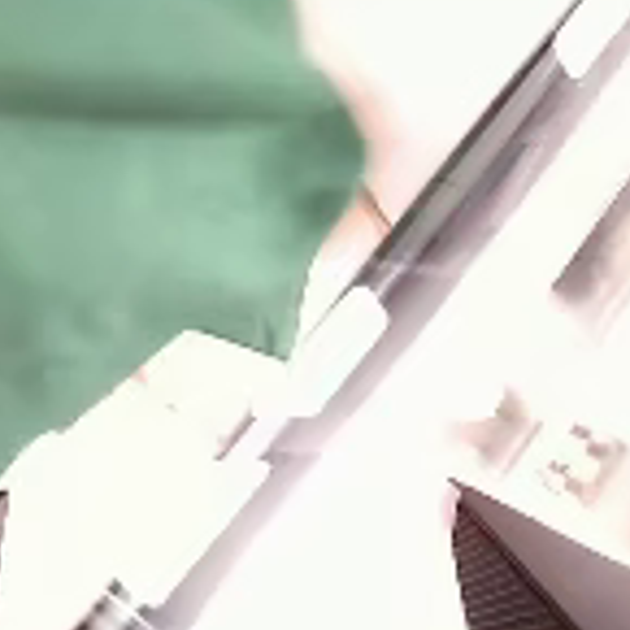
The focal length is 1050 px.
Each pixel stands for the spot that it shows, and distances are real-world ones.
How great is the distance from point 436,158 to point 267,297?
0.309 ft

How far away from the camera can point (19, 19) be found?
29.1 cm

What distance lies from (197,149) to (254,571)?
0.159 meters

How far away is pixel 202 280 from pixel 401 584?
177 mm

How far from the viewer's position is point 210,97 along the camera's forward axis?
33.6 cm

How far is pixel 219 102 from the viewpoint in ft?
1.110

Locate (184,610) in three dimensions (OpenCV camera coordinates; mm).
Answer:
(-47, 107, 370)

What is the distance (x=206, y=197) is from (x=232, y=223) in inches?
0.56

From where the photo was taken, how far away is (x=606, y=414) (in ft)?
1.569

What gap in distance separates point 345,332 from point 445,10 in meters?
0.126

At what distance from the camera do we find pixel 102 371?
0.328m

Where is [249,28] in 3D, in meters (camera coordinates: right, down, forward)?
(-0.021, -0.093, 0.342)

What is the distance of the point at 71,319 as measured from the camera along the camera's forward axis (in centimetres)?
31.6

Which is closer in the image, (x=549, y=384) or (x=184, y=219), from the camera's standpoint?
(x=184, y=219)

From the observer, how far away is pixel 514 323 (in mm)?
459

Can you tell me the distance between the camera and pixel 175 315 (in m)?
0.343

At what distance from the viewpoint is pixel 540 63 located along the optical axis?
441 mm

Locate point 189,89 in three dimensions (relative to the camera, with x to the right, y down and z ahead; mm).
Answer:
(-40, -71, 330)

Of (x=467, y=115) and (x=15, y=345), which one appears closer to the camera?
(x=15, y=345)

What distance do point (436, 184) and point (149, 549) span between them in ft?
0.583
